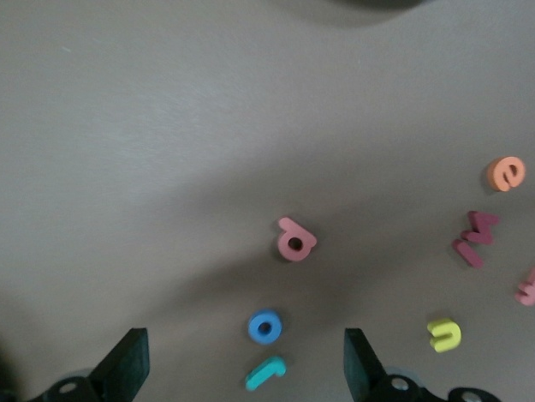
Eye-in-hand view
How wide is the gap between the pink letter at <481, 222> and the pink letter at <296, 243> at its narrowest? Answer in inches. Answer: 4.7 inches.
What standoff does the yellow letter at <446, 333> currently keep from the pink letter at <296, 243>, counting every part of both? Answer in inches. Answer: 4.8 inches.
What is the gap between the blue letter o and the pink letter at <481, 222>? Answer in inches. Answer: 6.2 inches.
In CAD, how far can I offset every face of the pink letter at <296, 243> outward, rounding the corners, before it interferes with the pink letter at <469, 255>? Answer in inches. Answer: 4.5 inches.
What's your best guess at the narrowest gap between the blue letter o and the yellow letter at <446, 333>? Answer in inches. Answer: 4.8 inches.
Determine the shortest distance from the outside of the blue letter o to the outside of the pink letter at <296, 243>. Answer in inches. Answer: 1.7 inches.
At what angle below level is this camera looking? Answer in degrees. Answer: 80°.
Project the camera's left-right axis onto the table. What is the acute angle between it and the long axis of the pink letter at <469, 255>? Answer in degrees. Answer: 42°.
